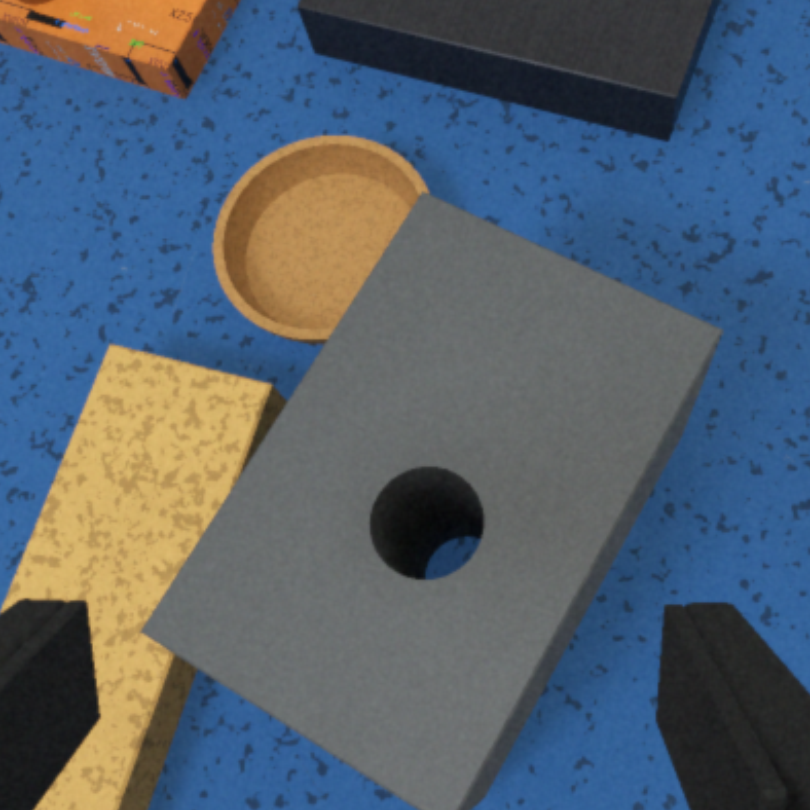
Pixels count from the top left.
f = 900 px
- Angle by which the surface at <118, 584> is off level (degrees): 0
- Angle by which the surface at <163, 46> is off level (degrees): 1
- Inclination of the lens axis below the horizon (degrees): 68
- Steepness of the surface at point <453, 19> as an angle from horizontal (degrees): 0
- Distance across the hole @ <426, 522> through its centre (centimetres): 2.1
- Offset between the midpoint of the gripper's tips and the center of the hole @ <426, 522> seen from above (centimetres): 2.8
